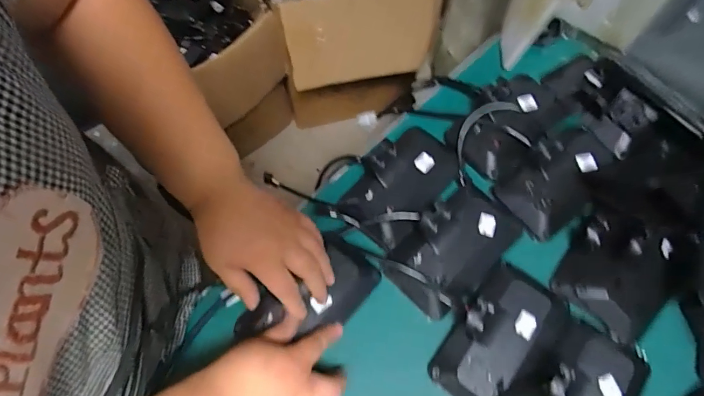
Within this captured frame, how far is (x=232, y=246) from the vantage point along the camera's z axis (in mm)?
390

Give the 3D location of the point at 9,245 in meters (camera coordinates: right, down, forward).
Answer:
(-0.161, 0.022, 0.202)

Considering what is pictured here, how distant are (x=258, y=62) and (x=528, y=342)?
102.5 cm

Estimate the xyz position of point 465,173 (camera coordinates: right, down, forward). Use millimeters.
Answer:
(144, -31, 547)

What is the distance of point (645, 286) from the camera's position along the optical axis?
46.6 centimetres

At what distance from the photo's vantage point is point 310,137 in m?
1.54

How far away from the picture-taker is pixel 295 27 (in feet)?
3.73

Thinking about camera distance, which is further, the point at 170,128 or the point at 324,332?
the point at 324,332

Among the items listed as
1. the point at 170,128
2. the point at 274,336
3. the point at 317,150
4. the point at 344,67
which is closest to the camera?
the point at 170,128

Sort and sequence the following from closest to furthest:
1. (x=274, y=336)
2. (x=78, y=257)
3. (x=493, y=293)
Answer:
(x=78, y=257) → (x=274, y=336) → (x=493, y=293)

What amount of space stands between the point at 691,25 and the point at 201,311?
66.4cm

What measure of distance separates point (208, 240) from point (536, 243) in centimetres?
37.2

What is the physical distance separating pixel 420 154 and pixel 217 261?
0.902ft

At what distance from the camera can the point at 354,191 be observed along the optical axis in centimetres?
54.4

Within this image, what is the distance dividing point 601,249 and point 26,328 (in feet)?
1.77

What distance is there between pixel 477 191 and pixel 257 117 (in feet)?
2.96

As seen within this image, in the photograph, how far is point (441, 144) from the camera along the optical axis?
552 mm

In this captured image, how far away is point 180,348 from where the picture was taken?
0.48 meters

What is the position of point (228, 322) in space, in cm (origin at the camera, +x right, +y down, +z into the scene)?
(-13.9, 14.1, 48.6)

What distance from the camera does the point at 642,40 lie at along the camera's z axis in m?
0.55

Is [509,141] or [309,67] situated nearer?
[509,141]

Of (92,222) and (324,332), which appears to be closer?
(92,222)

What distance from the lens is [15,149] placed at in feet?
0.68
